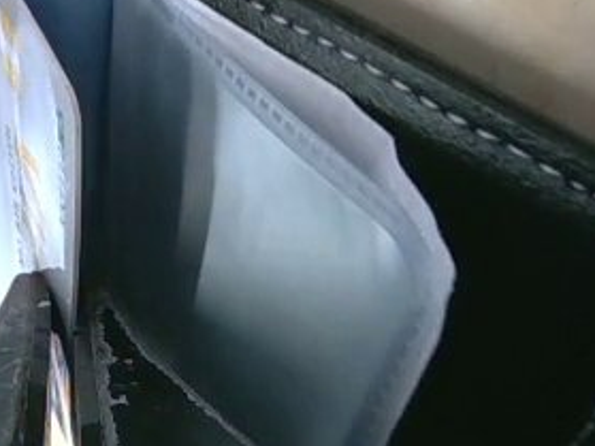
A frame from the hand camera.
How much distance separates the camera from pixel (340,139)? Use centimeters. ~9.5 cm.
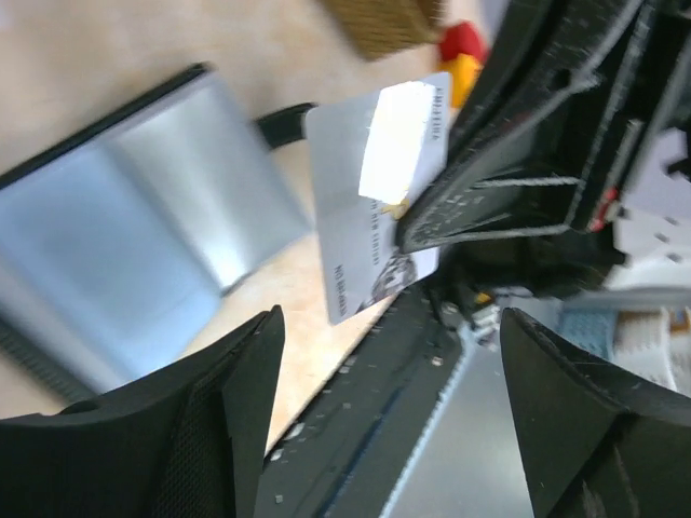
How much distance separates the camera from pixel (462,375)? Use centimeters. ~47.7 cm.
